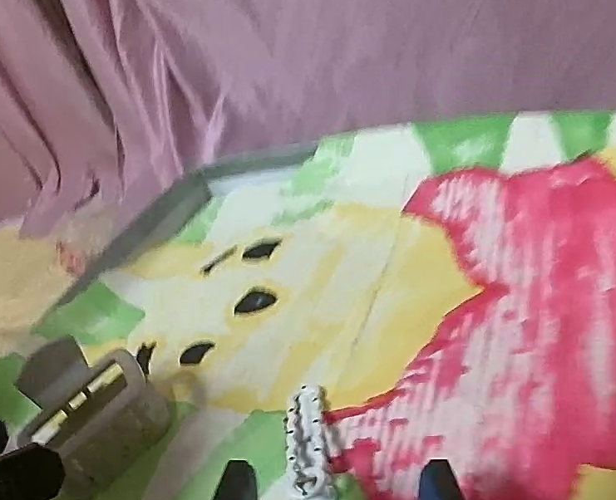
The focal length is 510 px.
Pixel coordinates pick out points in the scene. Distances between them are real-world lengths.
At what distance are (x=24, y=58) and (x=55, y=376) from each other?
4.577 feet

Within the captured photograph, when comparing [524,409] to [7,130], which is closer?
[524,409]

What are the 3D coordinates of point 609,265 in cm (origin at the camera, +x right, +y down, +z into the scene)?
(12.8, 0.2, 19.2)

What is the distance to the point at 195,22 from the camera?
2.746 ft

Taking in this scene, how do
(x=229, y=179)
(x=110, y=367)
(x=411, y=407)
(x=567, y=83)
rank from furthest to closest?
(x=567, y=83)
(x=229, y=179)
(x=110, y=367)
(x=411, y=407)

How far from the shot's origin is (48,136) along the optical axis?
4.935 ft

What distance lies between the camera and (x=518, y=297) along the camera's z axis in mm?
196

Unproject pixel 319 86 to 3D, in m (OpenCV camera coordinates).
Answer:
(0.018, -0.283, 0.851)

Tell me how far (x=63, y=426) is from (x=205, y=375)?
0.219 feet

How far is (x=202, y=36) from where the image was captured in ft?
2.767

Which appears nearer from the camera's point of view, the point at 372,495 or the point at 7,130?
the point at 372,495

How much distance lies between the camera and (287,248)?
0.280 m

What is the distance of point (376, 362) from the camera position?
0.191 meters

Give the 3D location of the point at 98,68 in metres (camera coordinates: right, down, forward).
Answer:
(-0.440, -0.402, 0.981)

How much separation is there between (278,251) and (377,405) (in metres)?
0.128

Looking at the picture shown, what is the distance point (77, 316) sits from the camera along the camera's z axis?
26.4cm

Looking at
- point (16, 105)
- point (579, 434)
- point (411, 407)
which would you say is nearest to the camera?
point (579, 434)

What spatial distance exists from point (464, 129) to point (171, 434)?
0.215 meters

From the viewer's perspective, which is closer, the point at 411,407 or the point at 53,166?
the point at 411,407

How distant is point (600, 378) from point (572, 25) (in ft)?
2.464

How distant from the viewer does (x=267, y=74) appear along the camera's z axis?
85.5 cm

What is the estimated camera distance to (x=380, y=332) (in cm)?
20.4

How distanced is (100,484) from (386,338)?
0.130m
